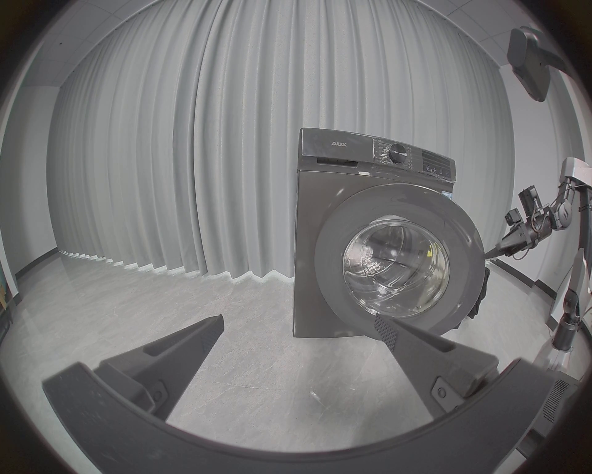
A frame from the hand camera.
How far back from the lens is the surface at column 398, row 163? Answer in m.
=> 0.416 metres.
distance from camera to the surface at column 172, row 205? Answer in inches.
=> 36.9 inches.
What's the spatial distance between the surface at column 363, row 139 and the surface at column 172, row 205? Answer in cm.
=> 118.6 centimetres.
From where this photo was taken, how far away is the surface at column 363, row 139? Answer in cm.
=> 40.7 centimetres.
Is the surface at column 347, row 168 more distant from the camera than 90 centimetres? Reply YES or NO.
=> NO.
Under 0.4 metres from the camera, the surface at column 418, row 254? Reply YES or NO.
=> NO.
